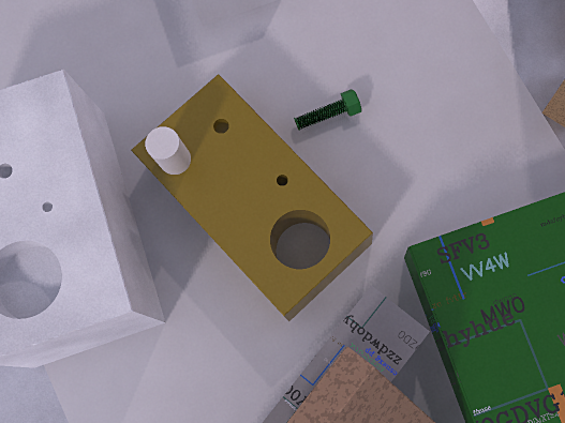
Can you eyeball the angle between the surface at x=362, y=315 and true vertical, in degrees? 90 degrees
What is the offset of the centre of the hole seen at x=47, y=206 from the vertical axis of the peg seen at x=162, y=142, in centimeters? 6cm
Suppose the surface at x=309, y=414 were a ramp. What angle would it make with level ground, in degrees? 32 degrees
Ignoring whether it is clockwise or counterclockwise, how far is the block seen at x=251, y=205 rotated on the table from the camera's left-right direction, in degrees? 48 degrees
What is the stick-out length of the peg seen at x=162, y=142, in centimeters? 3cm
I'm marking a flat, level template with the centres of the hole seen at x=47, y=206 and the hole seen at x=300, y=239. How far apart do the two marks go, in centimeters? 11cm
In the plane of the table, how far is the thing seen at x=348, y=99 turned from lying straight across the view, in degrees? 22 degrees
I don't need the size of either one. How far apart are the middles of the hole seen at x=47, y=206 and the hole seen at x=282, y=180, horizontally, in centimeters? 11cm
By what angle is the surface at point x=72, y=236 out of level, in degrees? 0 degrees
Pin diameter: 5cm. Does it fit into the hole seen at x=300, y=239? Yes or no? no
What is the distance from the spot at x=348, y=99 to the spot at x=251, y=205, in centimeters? 8cm
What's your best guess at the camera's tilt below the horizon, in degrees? 77 degrees
